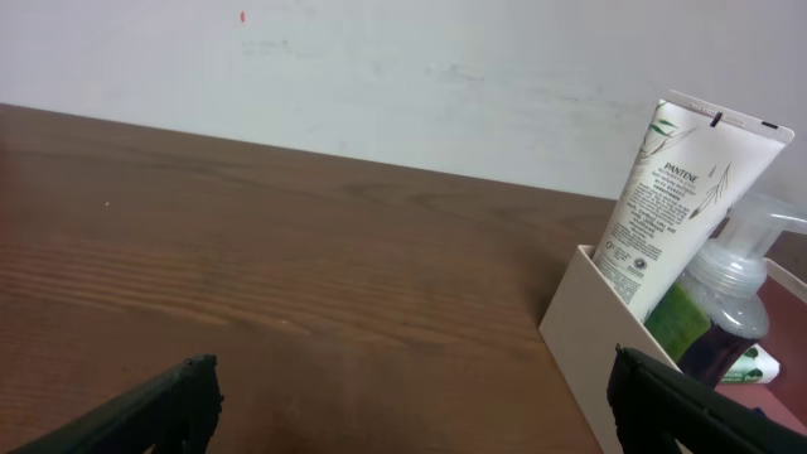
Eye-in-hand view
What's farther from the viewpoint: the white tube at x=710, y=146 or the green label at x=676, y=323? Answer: green label
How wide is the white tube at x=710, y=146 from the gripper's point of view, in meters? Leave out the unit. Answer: 0.061
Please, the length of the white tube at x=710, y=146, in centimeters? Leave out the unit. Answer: 12.3
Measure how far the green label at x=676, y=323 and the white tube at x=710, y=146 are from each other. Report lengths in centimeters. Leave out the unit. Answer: 12.0
